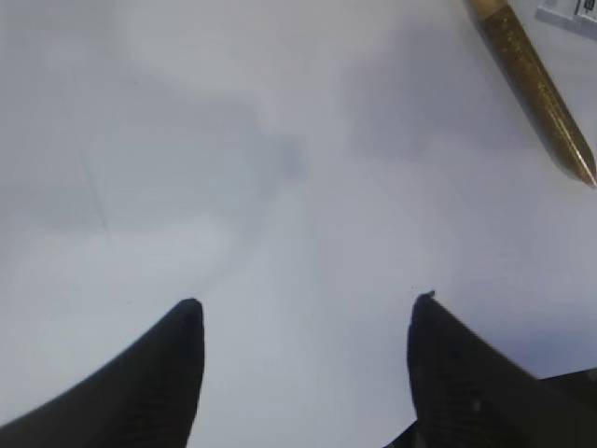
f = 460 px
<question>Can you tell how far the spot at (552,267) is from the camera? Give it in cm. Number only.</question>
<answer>24.5</answer>
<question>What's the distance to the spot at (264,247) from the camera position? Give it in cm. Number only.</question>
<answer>23.6</answer>
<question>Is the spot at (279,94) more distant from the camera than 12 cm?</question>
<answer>Yes.</answer>
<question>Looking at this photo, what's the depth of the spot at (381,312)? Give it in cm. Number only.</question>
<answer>24.4</answer>
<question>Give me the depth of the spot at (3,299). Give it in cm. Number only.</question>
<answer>23.4</answer>
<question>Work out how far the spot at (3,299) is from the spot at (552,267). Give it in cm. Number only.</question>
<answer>28.4</answer>
